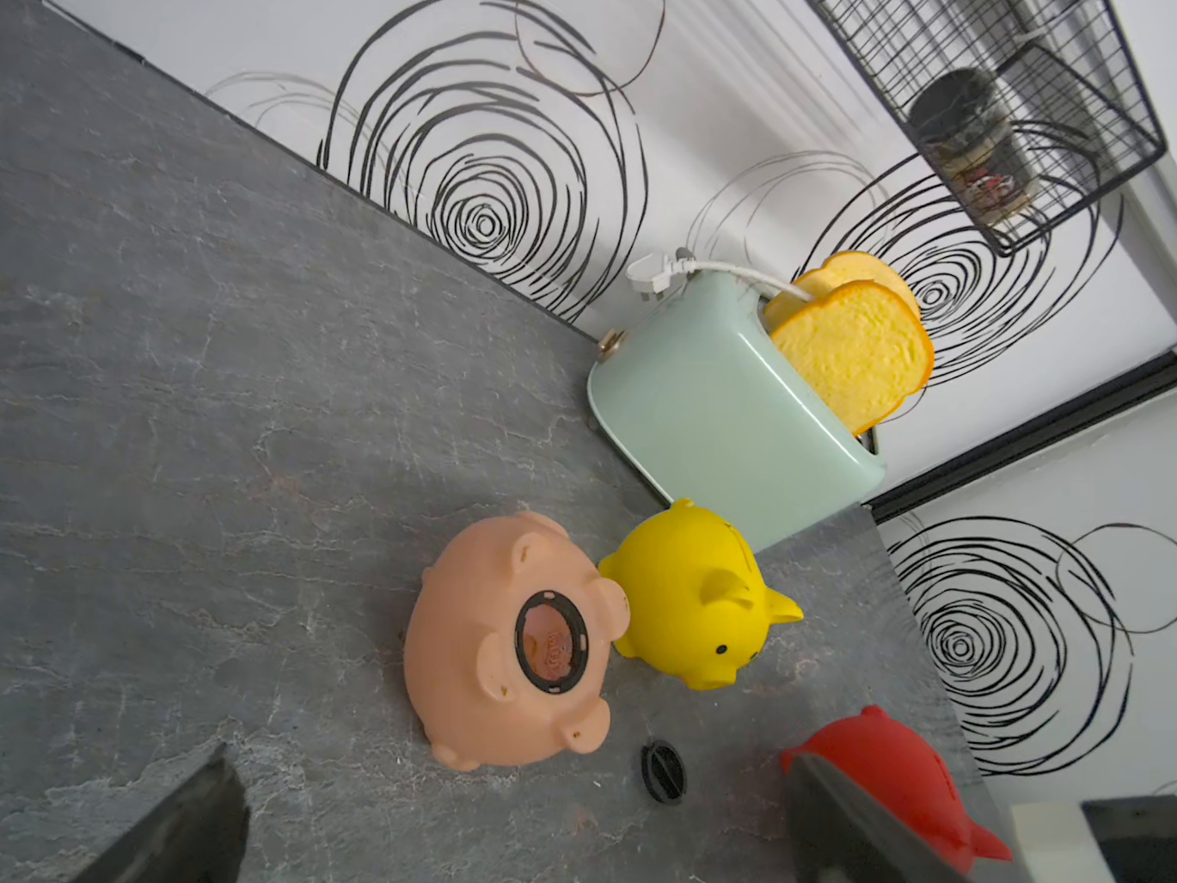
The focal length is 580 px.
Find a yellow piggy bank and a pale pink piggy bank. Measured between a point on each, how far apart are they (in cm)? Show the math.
Yellow piggy bank: at (685, 572), depth ≈ 38.6 cm
Pale pink piggy bank: at (519, 615), depth ≈ 26.7 cm
Offset across the image ≈ 11.3 cm
Depth offset = 38.6 − 26.7 = 11.9 cm
Total distance = √(offset across the image² + depth offset²) = √(11.3² + 11.9²) = 16.4 cm
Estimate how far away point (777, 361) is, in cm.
44.6
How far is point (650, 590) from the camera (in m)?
0.399
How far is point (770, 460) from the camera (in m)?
0.477
